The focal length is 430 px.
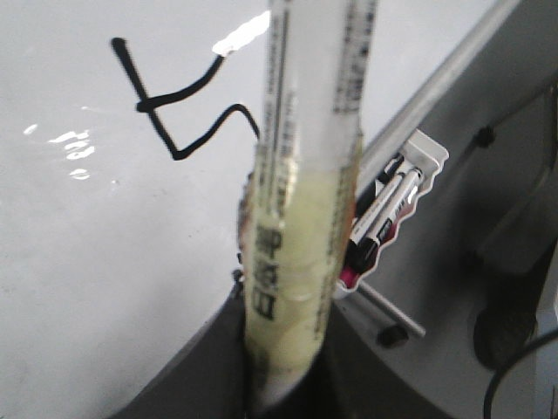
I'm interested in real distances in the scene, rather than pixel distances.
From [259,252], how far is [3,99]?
4.17 inches

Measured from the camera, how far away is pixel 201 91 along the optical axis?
181mm

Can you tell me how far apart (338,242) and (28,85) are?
0.381 ft

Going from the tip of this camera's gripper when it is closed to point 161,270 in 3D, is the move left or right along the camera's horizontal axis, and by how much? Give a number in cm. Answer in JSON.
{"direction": "left", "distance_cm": 4.6}

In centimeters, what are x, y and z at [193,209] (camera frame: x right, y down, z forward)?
(-3.6, 0.7, 18.1)

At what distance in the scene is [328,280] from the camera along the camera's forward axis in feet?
0.26

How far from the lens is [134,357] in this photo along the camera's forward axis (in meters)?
0.16

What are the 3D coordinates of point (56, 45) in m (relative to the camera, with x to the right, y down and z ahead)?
(-0.073, -0.048, 0.141)

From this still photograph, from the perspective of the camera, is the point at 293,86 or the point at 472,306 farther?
the point at 472,306

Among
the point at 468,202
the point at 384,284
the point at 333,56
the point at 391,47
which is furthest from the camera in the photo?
the point at 468,202

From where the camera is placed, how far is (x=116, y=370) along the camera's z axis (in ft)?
0.52

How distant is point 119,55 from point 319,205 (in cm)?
11.8

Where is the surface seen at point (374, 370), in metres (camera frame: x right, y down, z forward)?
(0.016, 0.030, 0.074)

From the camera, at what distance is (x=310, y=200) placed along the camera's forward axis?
7.1 cm

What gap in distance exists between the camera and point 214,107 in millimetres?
185

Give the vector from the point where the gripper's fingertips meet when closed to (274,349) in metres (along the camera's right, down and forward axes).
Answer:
(-0.001, -0.003, -0.035)

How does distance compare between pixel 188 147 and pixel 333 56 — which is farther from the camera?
pixel 188 147

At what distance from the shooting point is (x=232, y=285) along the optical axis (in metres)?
0.20

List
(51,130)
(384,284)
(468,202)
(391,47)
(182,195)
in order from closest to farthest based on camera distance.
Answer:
(51,130) < (182,195) < (391,47) < (384,284) < (468,202)

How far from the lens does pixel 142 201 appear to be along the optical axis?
0.16m

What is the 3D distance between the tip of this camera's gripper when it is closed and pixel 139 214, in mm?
75

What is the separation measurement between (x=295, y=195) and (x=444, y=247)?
1304 millimetres

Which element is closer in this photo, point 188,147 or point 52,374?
point 52,374

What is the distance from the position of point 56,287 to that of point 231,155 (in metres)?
0.09

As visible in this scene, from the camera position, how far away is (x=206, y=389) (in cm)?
6.7

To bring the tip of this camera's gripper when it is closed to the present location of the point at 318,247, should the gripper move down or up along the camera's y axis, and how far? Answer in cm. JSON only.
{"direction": "up", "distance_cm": 2.4}

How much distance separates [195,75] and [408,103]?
0.576 ft
